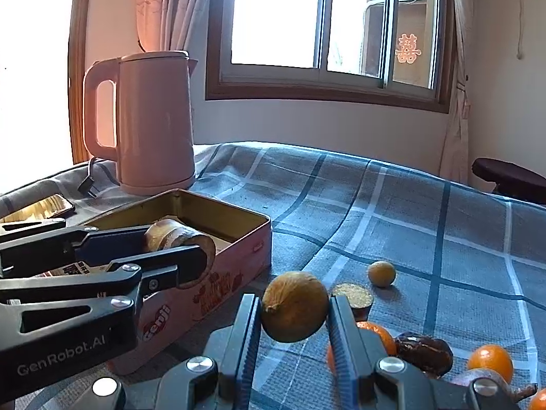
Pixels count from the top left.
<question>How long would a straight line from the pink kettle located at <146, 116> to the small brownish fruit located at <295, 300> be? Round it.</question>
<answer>They're about 44 centimetres apart.</answer>
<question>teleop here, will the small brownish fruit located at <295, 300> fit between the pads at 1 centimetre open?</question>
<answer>no</answer>
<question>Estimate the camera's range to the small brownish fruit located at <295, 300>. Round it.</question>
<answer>About 11 centimetres from the camera.</answer>
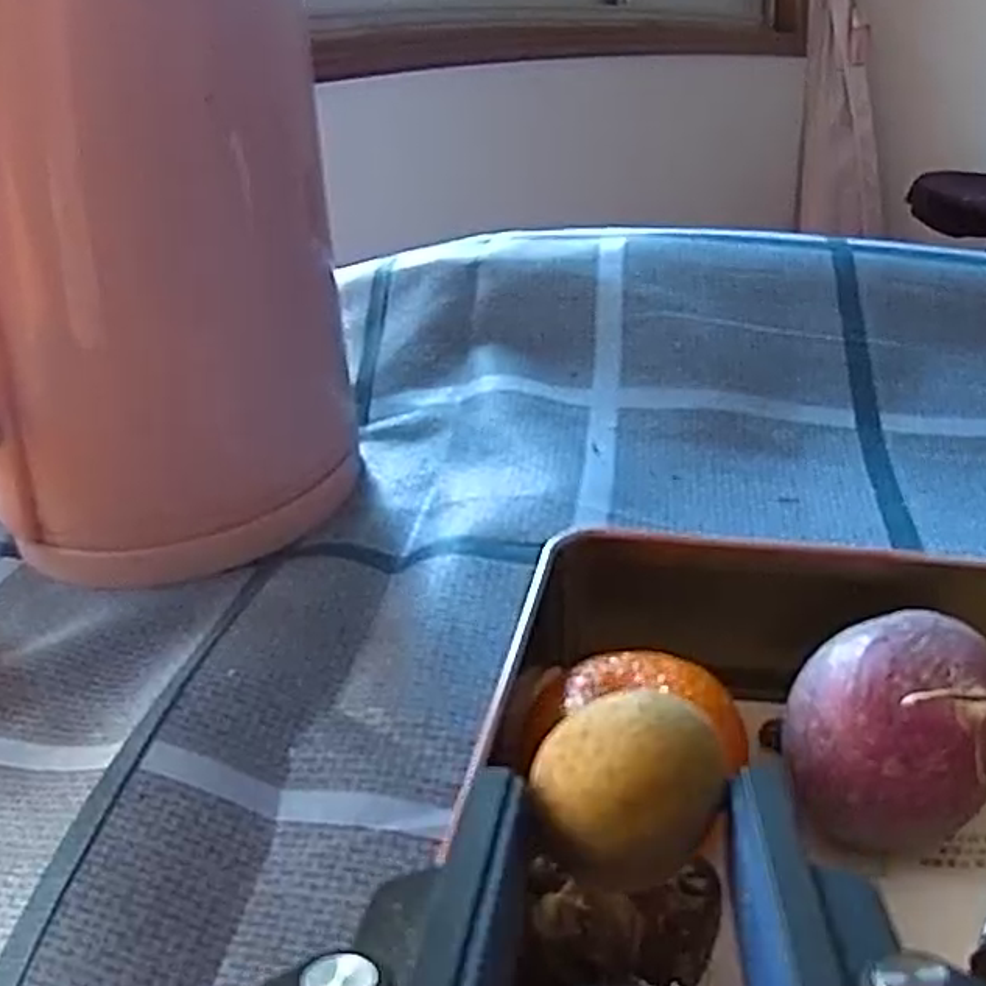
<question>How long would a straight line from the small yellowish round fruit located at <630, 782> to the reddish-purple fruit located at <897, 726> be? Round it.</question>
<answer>They're about 8 centimetres apart.</answer>
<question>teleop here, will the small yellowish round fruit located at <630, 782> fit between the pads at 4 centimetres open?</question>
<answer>yes</answer>
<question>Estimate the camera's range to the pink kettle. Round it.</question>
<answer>About 26 centimetres from the camera.</answer>
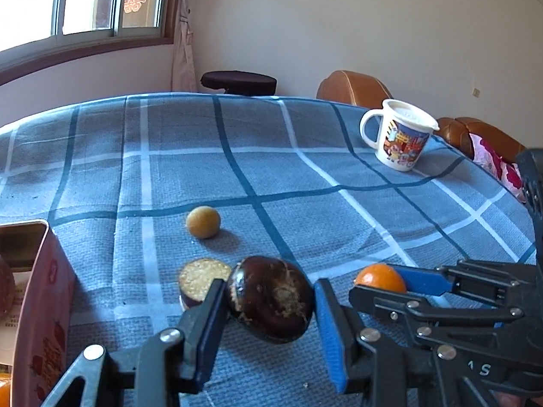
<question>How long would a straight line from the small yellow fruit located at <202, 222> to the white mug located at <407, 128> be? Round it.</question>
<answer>They're about 33 centimetres apart.</answer>
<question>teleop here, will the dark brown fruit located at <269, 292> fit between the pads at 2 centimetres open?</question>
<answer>no</answer>
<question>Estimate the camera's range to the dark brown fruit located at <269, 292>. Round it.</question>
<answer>About 11 centimetres from the camera.</answer>
